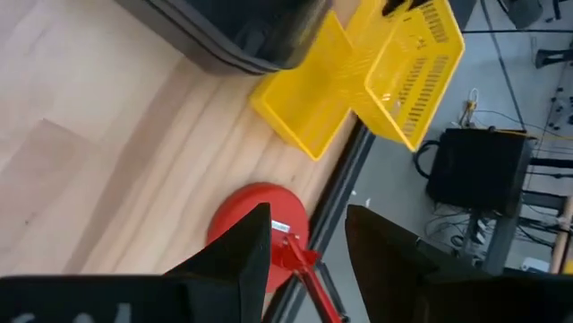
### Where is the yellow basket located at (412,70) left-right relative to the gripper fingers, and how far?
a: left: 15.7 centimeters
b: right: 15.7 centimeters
b: right: 15.7 centimeters

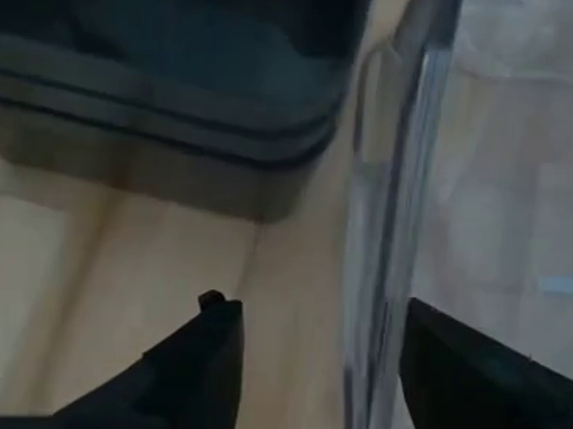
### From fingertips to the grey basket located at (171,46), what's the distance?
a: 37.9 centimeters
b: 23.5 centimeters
b: 23.5 centimeters

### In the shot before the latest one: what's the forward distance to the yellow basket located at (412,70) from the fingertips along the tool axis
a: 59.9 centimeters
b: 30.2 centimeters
b: 30.2 centimeters

